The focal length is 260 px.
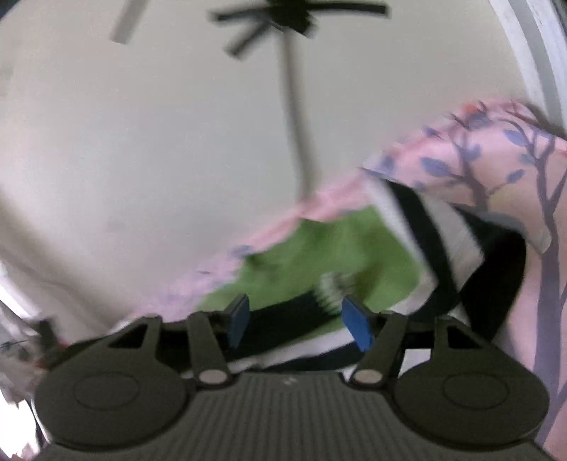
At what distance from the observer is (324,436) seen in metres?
0.038

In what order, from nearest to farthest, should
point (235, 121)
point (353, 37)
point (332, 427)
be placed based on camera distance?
point (332, 427) → point (353, 37) → point (235, 121)

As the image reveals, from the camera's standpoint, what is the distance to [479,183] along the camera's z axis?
0.646ft

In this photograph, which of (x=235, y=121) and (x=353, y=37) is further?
(x=235, y=121)

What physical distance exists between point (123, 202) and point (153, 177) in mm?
101

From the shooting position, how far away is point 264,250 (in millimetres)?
377

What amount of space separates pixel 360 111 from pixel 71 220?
64.1cm

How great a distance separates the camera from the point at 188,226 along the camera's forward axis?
431 millimetres

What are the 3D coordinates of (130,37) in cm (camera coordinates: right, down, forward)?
(-21.9, -26.7, 22.9)

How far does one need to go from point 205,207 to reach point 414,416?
1.331ft

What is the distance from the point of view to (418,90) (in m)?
0.257

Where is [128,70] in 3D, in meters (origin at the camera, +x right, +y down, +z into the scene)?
(-0.229, -0.230, 0.261)

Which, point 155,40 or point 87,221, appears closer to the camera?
point 155,40

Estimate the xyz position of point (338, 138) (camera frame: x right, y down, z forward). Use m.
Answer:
(0.059, -0.120, 0.313)

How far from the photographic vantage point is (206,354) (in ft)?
0.210

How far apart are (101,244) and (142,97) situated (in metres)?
0.376

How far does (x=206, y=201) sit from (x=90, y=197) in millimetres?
271

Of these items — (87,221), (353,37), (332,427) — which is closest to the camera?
(332,427)

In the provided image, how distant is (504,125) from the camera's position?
0.195m

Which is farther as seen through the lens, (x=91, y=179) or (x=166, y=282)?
(x=166, y=282)

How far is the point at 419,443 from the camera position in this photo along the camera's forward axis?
0.106 feet

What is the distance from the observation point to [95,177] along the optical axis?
378 millimetres

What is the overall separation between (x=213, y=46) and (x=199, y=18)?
4.5cm
